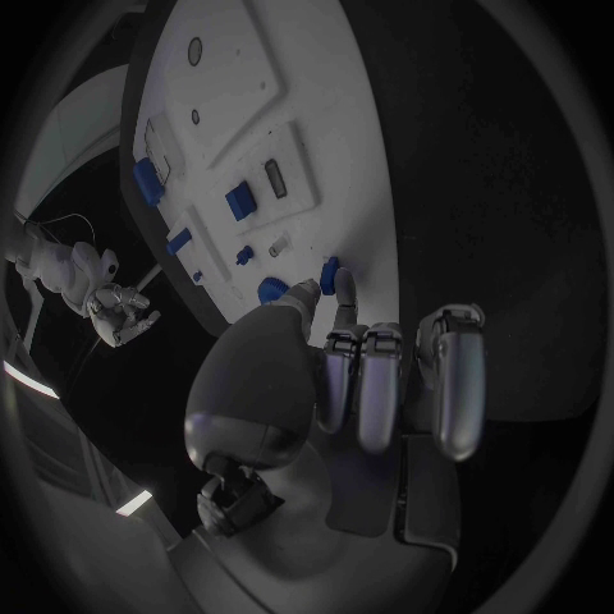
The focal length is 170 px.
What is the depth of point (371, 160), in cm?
8.8
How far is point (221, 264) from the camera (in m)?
0.248
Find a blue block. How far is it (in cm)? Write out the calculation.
Location: (242, 204)
Edges: (235, 188), (247, 213)
Size in the image = sqrt((247 - 235)^2 + (213 - 188)^2) = 28 px
Real size ≈ 2.1 cm
Depth = focal length * real size / size in the image = 170 * 2.1 / 28 = 12.8 cm
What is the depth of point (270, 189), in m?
0.125
